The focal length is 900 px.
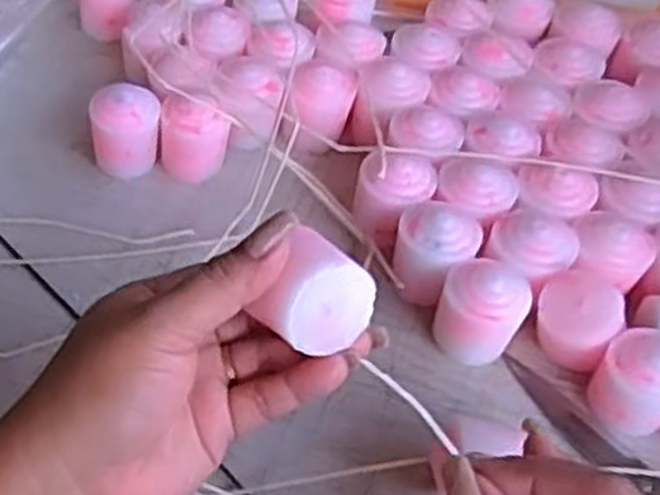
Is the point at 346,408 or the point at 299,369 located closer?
the point at 299,369

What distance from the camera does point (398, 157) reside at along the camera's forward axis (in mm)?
471

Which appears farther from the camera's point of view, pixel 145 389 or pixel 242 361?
pixel 242 361

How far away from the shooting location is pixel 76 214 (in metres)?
0.474

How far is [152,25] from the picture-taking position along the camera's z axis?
0.503m

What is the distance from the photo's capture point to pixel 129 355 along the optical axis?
0.283m

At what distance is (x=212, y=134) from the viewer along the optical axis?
480 millimetres

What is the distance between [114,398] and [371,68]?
11.43 inches

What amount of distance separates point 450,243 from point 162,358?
0.196 meters

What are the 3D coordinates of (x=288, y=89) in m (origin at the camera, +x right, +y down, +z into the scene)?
(-0.025, -0.086, 0.498)

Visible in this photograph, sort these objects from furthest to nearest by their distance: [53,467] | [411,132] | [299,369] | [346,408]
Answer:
[411,132]
[346,408]
[299,369]
[53,467]

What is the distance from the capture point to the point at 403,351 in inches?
17.72

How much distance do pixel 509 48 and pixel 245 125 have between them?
0.159 meters

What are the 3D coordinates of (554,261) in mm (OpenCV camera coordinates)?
(100, 7, 450)

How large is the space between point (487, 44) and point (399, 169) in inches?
4.75

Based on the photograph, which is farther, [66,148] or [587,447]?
[66,148]

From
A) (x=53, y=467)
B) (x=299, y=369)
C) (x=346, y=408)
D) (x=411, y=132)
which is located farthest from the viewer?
(x=411, y=132)

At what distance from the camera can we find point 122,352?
283 millimetres

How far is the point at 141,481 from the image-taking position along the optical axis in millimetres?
298

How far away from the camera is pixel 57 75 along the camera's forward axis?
546 millimetres

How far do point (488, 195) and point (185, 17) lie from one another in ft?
0.648

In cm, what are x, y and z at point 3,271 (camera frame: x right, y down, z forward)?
(-16.8, 1.2, 44.1)

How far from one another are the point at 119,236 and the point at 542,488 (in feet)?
0.864
